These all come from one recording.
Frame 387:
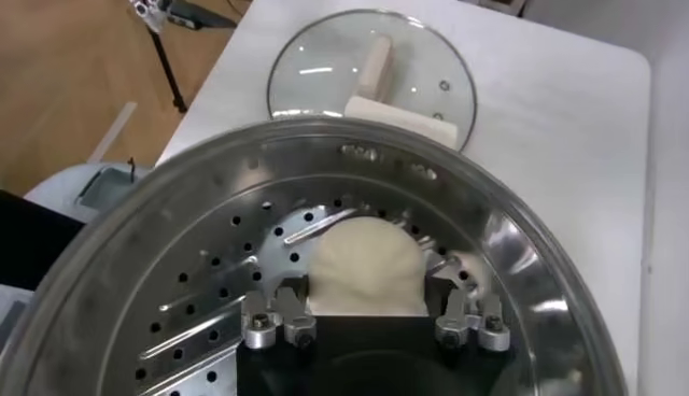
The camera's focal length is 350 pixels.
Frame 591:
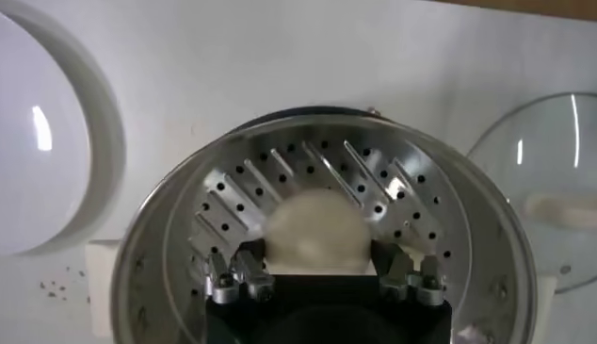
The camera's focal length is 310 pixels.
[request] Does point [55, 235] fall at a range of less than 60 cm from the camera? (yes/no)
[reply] yes
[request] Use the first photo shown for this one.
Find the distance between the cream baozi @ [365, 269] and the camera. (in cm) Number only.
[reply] 22.7
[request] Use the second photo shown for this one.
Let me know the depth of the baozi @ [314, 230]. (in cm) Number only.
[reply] 22.3
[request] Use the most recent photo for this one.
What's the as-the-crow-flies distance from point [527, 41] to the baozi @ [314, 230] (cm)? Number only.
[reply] 37.6
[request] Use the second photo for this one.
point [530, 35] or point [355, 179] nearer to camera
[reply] point [355, 179]
